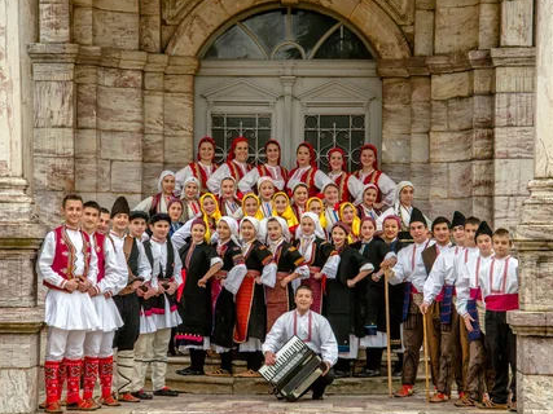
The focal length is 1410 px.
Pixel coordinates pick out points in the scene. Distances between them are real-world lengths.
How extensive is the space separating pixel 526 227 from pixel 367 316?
7.84ft

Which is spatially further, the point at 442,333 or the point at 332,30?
the point at 332,30

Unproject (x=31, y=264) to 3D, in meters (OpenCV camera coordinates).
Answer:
(-2.09, 0.49, 12.08)

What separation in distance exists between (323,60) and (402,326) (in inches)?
160

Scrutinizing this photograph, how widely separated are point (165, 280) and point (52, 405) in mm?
1836

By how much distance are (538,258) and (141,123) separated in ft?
18.2

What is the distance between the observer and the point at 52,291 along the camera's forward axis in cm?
1202

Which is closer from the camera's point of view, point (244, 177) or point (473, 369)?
point (473, 369)

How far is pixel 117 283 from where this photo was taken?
12370mm

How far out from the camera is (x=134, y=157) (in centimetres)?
1572

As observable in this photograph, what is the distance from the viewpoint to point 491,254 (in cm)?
1243

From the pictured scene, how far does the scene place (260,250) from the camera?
13.8m

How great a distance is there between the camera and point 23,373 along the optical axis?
11900 mm

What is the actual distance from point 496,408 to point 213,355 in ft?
11.1

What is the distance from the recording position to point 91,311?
39.6 ft

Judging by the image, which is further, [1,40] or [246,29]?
[246,29]

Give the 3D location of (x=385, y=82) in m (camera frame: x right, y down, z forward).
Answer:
(1.24, -1.42, 16.03)

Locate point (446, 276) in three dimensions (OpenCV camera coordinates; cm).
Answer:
(154, 63, 1282)

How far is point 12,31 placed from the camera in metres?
12.2

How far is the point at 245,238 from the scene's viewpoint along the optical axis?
1390 cm

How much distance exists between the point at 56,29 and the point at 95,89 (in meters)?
0.80
